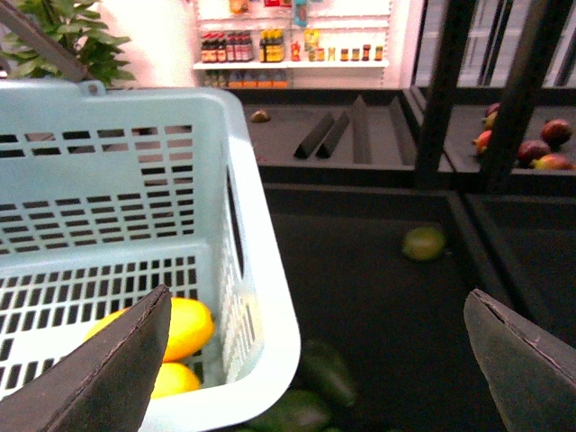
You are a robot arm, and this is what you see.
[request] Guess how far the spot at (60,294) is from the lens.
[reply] Estimated at 0.378m.
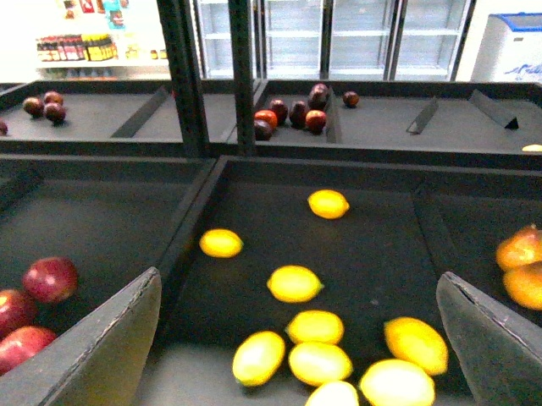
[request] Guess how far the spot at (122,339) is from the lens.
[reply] Estimated at 0.077m.
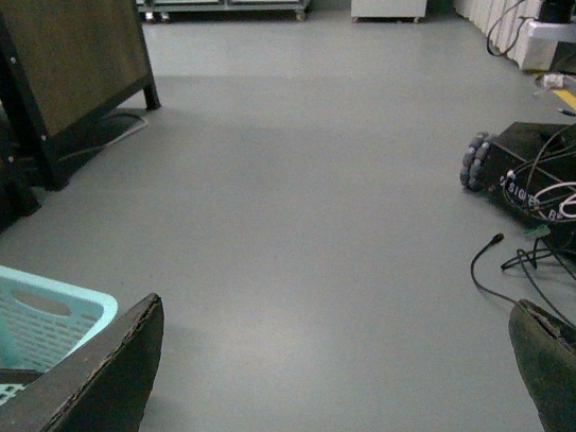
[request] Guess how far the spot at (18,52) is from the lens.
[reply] Estimated at 1.084m.
